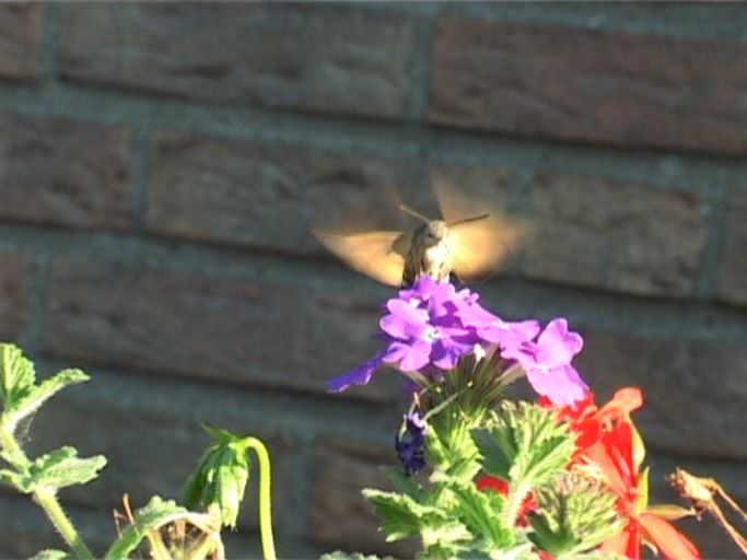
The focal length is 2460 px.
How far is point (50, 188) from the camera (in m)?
1.434
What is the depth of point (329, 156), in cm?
138.5
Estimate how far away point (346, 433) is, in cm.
140.2
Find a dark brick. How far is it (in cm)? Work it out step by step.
Pixel: (291, 190)
Endpoints: (150, 190), (511, 187)
Apparent span = √((511 − 150)² + (190 − 187)²) = 361 px
Actual span ≈ 20.5 cm
Distance = focal length × actual span / apparent span = 2460 × 20.5 / 361 = 139.7 cm
